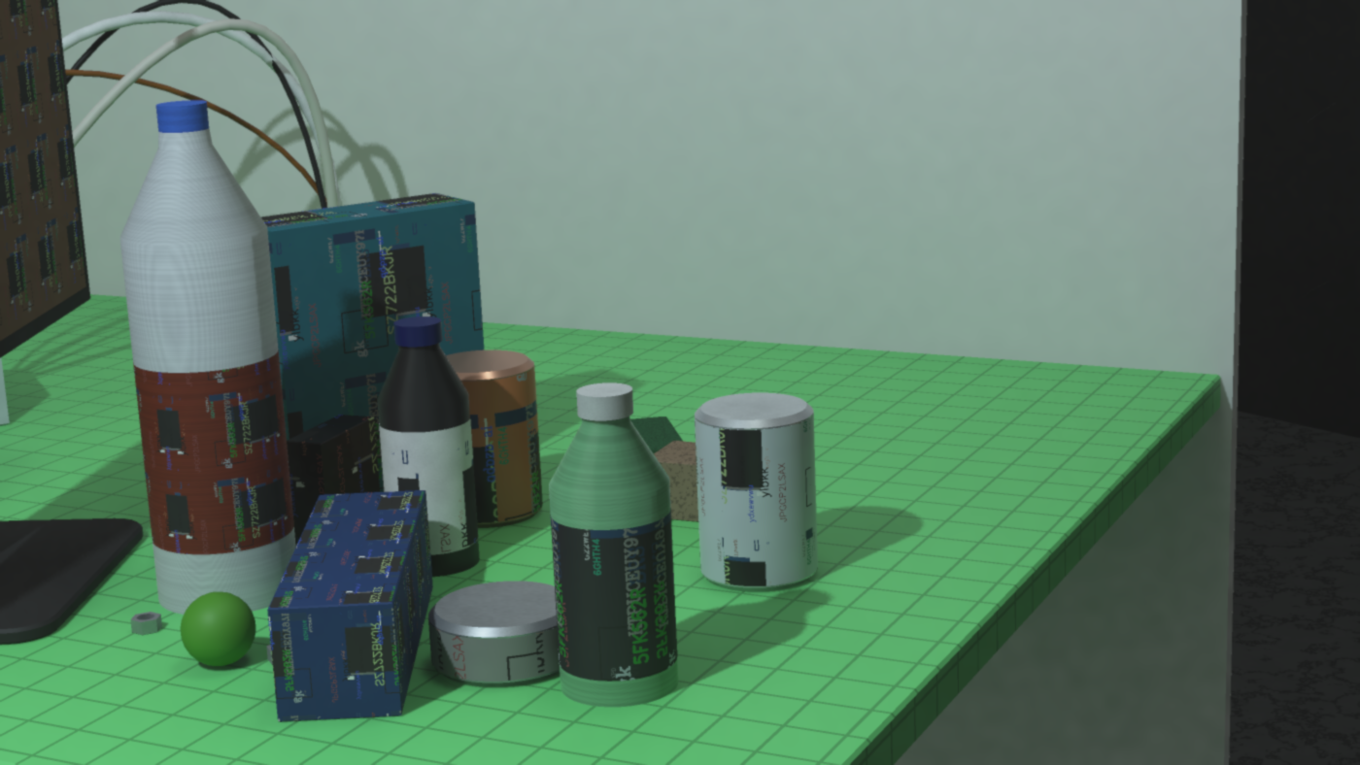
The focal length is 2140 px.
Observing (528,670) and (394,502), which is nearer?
(528,670)

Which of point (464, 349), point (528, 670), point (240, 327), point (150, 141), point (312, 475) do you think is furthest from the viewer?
point (150, 141)

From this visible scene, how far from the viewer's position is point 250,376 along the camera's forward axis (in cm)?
129.7

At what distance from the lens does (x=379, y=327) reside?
60.06 inches

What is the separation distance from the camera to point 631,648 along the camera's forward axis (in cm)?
114.8

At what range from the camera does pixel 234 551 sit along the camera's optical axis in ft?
4.307

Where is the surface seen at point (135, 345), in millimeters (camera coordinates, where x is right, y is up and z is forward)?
(-330, 23, 1298)

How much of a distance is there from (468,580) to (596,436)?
26.5 centimetres

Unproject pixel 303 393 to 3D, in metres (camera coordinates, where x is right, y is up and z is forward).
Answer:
(-0.264, -0.008, 1.502)

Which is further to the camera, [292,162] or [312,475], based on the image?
[292,162]

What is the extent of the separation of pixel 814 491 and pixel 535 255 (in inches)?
31.08

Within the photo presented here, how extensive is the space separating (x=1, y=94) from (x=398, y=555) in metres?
0.482

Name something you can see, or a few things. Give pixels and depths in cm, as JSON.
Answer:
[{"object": "ball", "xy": [218, 628], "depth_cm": 121.6}, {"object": "nut", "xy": [146, 623], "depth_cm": 129.2}]

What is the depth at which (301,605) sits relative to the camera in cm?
114.0

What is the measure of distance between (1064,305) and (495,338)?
54.4cm

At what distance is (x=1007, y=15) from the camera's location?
179.9cm

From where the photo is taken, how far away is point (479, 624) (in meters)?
1.187

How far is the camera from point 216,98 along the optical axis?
7.183 ft
